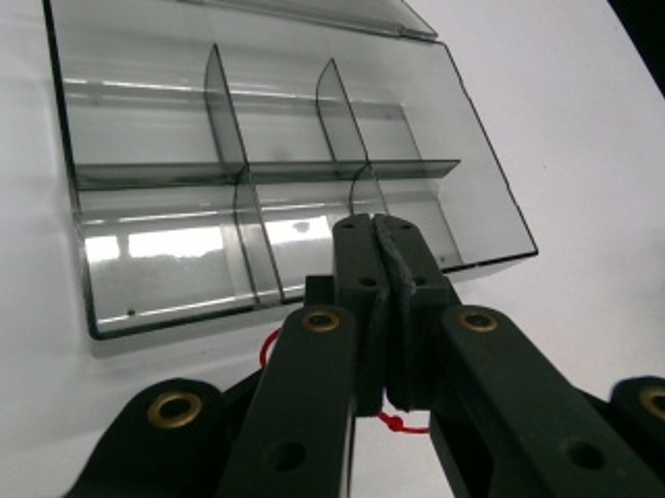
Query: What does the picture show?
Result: A black gripper is in front of an open, clear plastic box with dividers on a white surface, with a red cord partly hidden behind the gripper.
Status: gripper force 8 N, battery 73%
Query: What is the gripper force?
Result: The gripper force is 8 N.
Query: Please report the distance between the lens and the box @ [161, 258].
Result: Approx. 17.2 centimetres
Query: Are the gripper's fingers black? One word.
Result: Yes
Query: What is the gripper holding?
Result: Nothing visible
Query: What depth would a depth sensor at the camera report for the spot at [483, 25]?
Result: Approx. 34.8 centimetres
